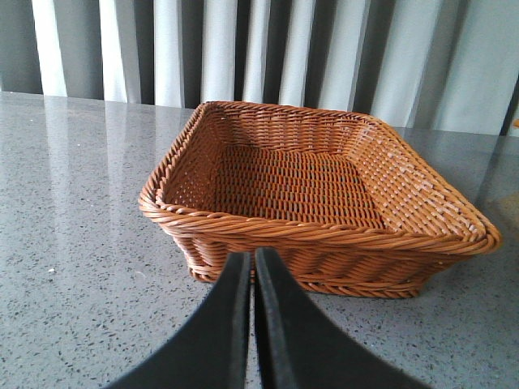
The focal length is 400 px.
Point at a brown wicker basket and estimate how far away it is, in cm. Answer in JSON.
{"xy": [325, 186], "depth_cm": 45.4}
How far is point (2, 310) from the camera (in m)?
0.256
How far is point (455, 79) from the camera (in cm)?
75.8
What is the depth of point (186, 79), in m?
0.781
